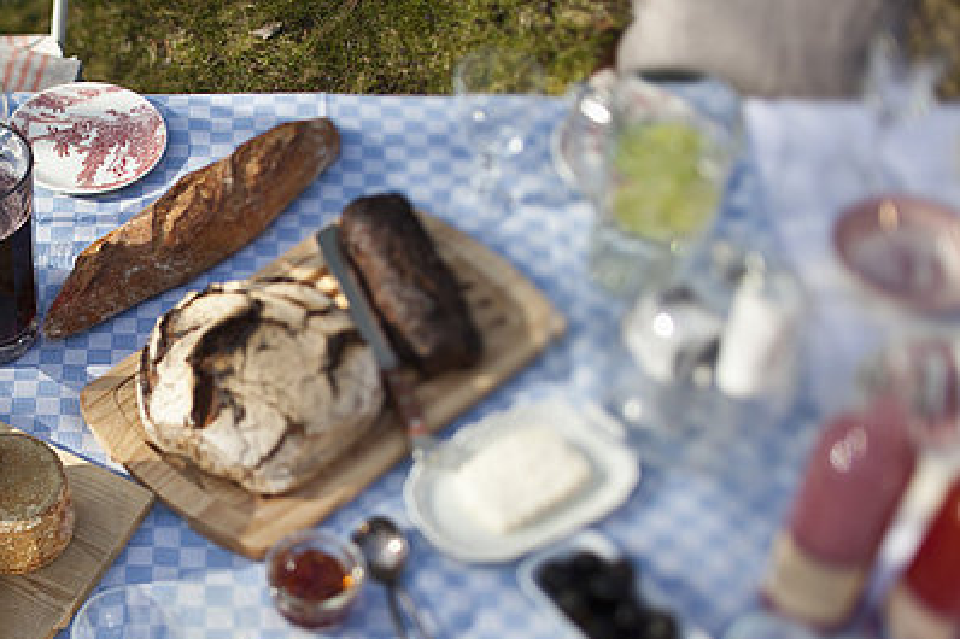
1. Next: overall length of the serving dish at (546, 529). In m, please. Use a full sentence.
The overall length of the serving dish at (546, 529) works out to 0.19 metres.
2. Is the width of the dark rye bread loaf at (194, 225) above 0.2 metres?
no
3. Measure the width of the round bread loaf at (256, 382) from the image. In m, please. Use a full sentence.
The true width of the round bread loaf at (256, 382) is 0.20 metres.
